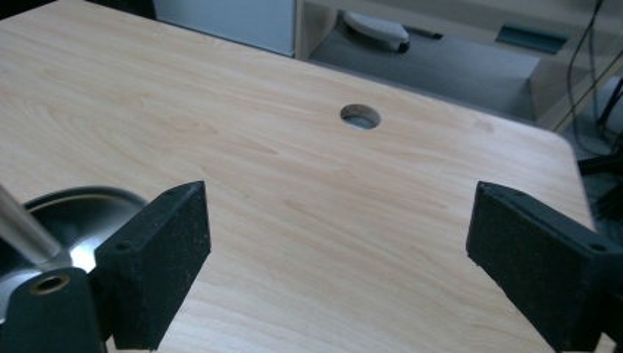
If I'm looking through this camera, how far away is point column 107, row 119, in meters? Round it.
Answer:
Along the camera's viewing axis, point column 107, row 119 is 0.35 meters out.
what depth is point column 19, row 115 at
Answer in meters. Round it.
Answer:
The z-distance from the camera to point column 19, row 115 is 0.34 meters.
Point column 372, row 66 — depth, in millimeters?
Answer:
Point column 372, row 66 appears at a camera distance of 1658 millimeters.
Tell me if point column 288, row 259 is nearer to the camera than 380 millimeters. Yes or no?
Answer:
Yes
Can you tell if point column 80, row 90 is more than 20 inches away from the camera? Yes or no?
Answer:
No
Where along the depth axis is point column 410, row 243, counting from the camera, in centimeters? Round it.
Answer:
The z-distance from the camera to point column 410, row 243 is 27 centimeters.
